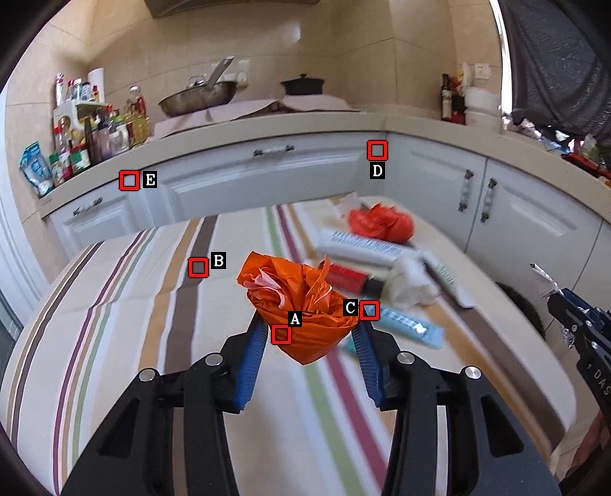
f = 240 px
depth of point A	99 mm.
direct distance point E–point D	798 mm.
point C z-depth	200 mm.
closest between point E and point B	Point B.
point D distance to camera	747 mm.
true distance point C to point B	226 mm.
